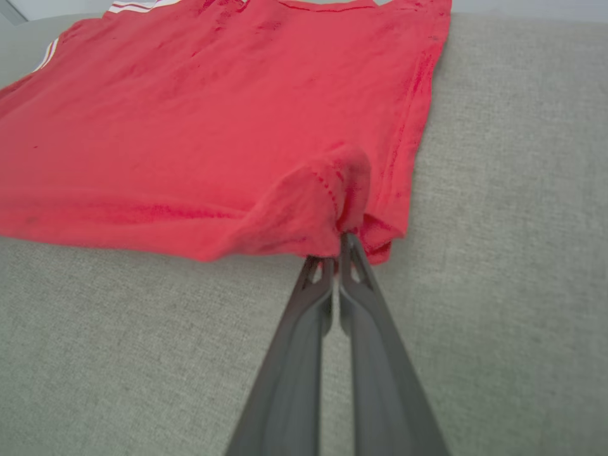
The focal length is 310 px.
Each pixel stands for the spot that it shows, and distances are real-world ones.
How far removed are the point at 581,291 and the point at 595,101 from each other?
0.135m

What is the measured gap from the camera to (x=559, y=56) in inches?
8.14

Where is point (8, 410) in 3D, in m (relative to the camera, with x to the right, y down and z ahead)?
(-0.173, 0.107, 0.186)

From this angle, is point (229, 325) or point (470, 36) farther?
point (470, 36)

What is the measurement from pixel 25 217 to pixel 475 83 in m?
0.333

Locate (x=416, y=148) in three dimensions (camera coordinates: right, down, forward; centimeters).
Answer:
(6.9, -4.9, 18.4)

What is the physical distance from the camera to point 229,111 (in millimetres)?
233

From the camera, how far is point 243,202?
0.185 m

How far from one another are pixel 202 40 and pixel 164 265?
0.222 metres

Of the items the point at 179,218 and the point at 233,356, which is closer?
the point at 233,356

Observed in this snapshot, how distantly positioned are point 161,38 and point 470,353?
37.1cm

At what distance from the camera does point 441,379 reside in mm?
133

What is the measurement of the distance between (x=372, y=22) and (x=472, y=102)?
122 millimetres

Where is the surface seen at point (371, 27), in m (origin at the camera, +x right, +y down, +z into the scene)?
(0.057, -0.170, 0.254)

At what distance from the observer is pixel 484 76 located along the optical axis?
209mm

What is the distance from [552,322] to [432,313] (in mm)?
54

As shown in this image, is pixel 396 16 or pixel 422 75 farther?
pixel 396 16

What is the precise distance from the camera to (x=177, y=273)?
0.614 ft

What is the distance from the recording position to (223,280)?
17.8 centimetres

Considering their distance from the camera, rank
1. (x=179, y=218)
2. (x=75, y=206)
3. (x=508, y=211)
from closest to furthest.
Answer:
(x=508, y=211)
(x=179, y=218)
(x=75, y=206)

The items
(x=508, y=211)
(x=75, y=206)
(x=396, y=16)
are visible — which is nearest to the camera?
(x=508, y=211)

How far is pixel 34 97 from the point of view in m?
0.311

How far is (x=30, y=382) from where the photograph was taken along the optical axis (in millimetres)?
188
